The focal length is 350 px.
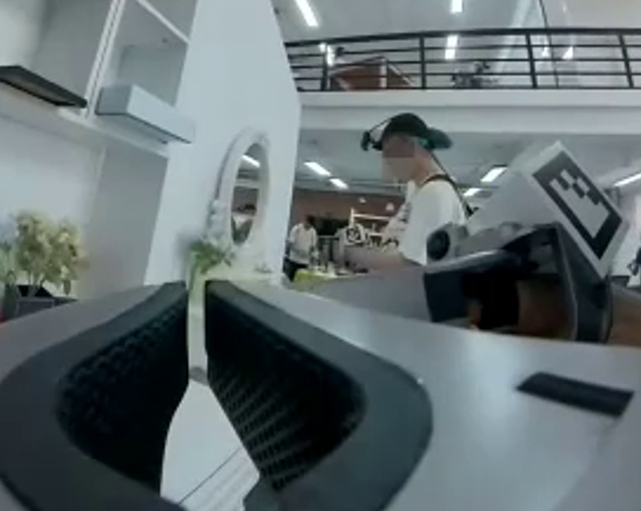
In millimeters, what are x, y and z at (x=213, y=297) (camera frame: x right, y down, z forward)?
(-31, 14, 108)

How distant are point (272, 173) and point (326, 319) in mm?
2210

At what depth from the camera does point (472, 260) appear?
0.511 feet

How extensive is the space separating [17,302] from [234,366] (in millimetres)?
726

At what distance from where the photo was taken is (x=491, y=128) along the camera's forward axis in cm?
409.2

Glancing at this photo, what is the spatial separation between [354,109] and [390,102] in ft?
1.44

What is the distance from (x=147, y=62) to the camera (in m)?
0.80

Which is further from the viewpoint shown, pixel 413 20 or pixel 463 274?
pixel 413 20

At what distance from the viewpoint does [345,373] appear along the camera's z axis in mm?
78

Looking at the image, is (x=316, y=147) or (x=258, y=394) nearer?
(x=258, y=394)

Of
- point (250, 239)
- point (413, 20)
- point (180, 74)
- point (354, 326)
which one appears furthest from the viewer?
point (413, 20)

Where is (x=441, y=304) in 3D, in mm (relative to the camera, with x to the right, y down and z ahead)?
(46, 20, 150)

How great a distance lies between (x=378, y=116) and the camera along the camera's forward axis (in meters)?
4.28

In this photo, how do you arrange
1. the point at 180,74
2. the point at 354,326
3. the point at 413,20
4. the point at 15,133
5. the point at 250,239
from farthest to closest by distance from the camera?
the point at 413,20 > the point at 250,239 > the point at 180,74 > the point at 15,133 > the point at 354,326

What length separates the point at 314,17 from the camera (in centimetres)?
537.9

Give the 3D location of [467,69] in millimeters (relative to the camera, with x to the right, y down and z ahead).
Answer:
(2124, -2277, 4501)

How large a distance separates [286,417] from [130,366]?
41 mm

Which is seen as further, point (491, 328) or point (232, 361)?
point (491, 328)

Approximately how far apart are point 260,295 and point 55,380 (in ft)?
0.19

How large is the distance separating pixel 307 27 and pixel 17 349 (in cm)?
672.7

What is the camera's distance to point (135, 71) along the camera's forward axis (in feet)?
2.64

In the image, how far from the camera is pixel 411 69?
14.936ft

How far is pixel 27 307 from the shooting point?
0.58 meters
